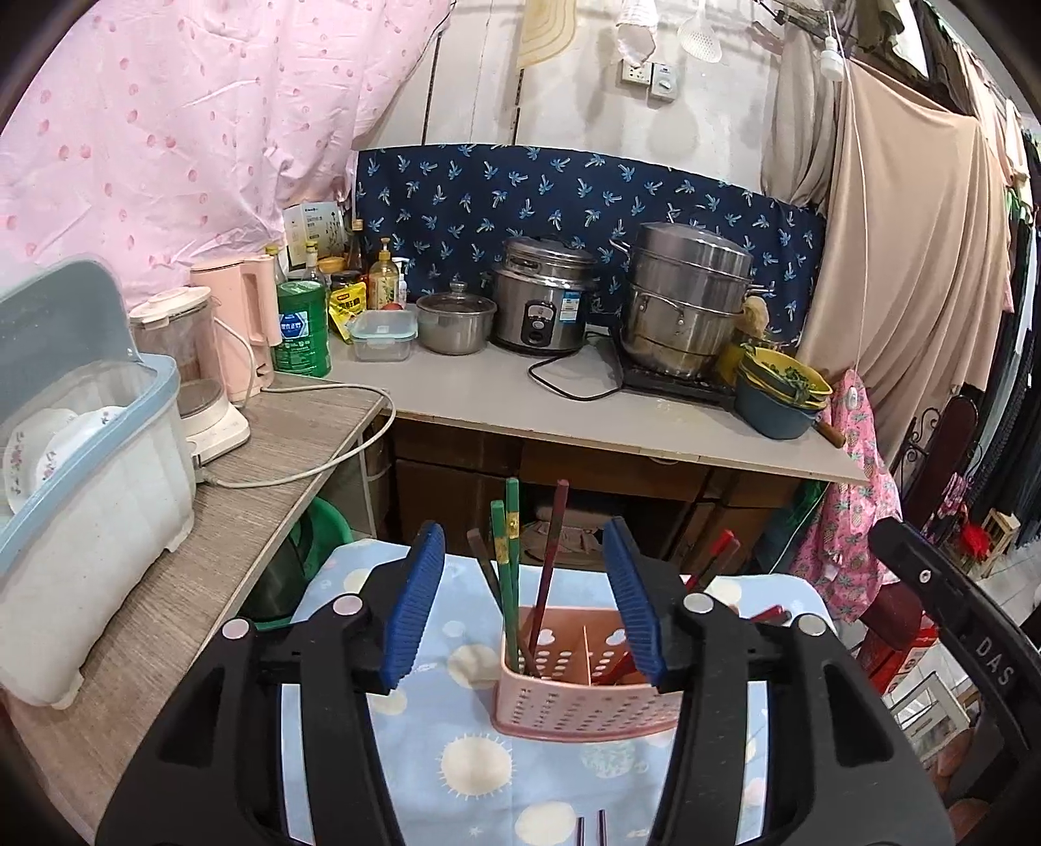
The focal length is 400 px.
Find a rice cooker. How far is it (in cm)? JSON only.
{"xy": [544, 280], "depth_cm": 85.0}
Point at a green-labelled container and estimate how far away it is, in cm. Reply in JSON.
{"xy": [301, 353], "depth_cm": 67.1}
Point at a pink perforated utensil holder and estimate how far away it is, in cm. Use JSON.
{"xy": [561, 706], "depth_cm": 23.4}
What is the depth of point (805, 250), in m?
0.896
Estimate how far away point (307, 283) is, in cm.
68.0
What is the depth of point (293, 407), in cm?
58.2
